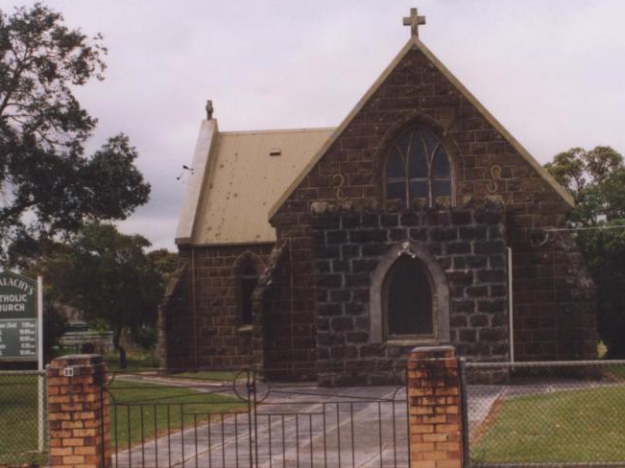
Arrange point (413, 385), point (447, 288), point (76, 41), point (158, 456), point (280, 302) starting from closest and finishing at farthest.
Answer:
point (413, 385), point (158, 456), point (447, 288), point (280, 302), point (76, 41)

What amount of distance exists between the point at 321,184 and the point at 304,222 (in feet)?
4.83

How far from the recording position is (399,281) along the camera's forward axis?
21.2 metres

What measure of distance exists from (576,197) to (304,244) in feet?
88.9

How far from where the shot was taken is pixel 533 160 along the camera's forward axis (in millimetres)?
22415

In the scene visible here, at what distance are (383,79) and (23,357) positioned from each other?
12.4m

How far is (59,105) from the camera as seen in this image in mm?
37878

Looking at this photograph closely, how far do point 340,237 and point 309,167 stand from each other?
10.6 ft

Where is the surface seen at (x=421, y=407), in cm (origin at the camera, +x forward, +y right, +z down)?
(1008, 116, 184)

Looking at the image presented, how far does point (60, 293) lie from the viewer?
41.2 metres

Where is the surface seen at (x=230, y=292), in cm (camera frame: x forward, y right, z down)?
(2950, -252, 179)

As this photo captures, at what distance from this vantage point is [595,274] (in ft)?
134

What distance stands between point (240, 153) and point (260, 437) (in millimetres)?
19923

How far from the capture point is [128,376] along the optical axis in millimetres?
29898

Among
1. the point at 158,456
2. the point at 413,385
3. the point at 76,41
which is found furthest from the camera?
the point at 76,41

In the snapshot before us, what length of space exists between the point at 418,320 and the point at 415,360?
36.8ft

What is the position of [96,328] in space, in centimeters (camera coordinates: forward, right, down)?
(4891, -1101, 482)

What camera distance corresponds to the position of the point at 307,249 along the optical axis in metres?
24.8

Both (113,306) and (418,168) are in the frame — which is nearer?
(418,168)

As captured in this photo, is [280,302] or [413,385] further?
[280,302]

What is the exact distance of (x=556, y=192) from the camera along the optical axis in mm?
22593

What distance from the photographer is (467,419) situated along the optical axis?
10.2m
